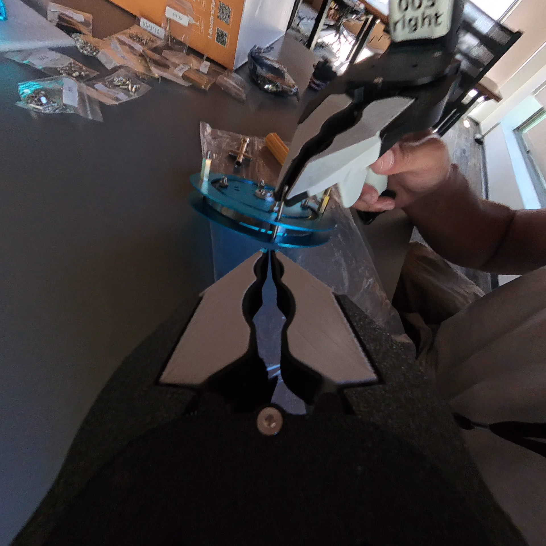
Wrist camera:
* **front-most of point (240, 55), the metal cross wrench located at (242, 152):** metal cross wrench located at (242, 152)
* **the thin metal standoff located at (278, 215) distance from viewpoint (cm):** 14.3
* **dist the thin metal standoff located at (278, 215) to point (526, 444) (cm):** 30.1
* **the orange box located at (206, 35) depth (from camera) (cm):** 32.3
* **lens-to-point (526, 444) distance (cm):** 20.6
* **point (104, 117) distance from viewpoint (cm):** 22.0
* **point (499, 249) or point (541, 363) in front:** point (541, 363)
